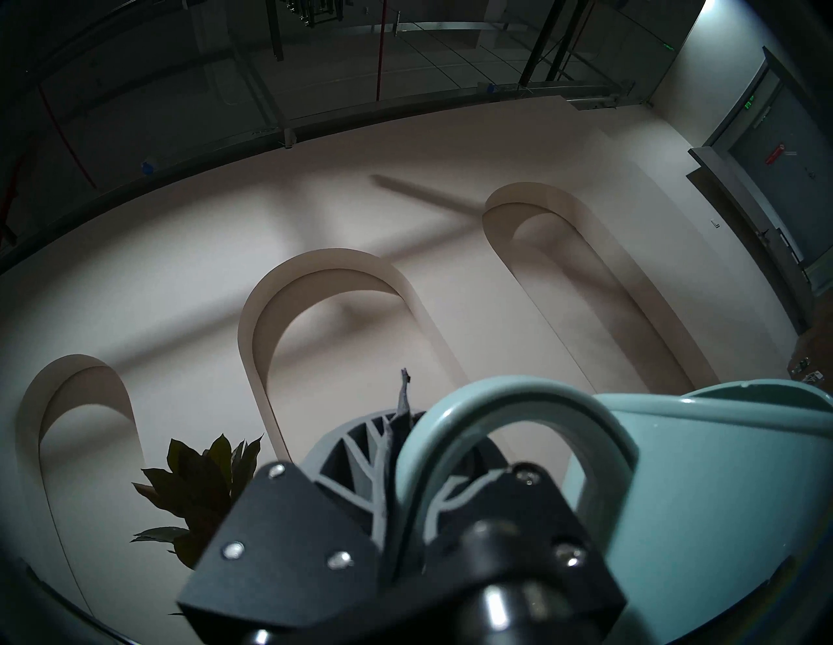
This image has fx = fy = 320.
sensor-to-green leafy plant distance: 771mm
